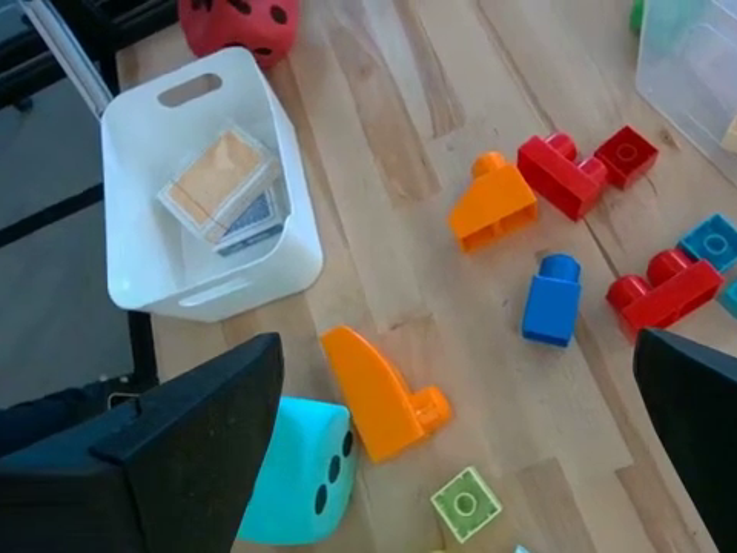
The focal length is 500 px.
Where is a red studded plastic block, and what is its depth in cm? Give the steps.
Pixel: (630, 155)
Opposite edges: (610, 138), (641, 176)
Apparent span = √((641 - 610)² + (176 - 138)²) = 49 px
True span ≈ 3.6 cm
Depth = focal length · true span / apparent span = 500 · 3.6 / 49 = 36.7 cm
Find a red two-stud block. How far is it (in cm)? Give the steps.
Pixel: (653, 306)
Opposite edges: (621, 317), (706, 262)
Apparent span = √((706 - 621)² + (317 - 262)²) = 101 px
True span ≈ 6.5 cm
Depth = focal length · true span / apparent span = 500 · 6.5 / 101 = 32.2 cm
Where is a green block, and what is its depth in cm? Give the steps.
Pixel: (465, 501)
Opposite edges: (444, 520), (488, 488)
Apparent span = √((488 - 444)² + (520 - 488)²) = 54 px
True span ≈ 3.3 cm
Depth = focal length · true span / apparent span = 500 · 3.3 / 54 = 30.6 cm
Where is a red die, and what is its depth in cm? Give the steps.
Pixel: (251, 23)
Opposite edges: (185, 34), (295, 34)
Apparent span = 295 - 185 = 110 px
True span ≈ 9.9 cm
Depth = focal length · true span / apparent span = 500 · 9.9 / 110 = 45.0 cm
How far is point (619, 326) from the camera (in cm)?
33.7
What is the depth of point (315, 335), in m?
0.390
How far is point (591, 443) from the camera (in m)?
0.323
